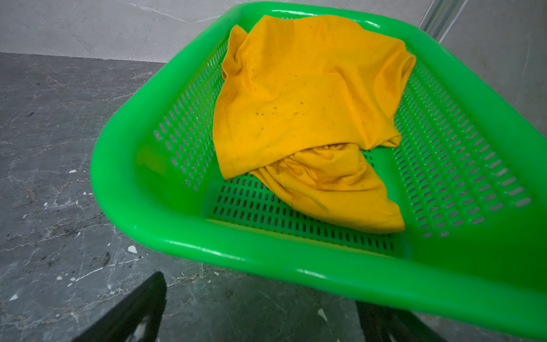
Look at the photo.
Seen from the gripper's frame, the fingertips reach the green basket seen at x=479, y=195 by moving 14.0 centimeters to the right, 1.8 centimeters up and 4.4 centimeters forward.
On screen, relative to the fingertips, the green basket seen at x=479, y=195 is higher.
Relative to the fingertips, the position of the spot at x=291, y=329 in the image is lower.
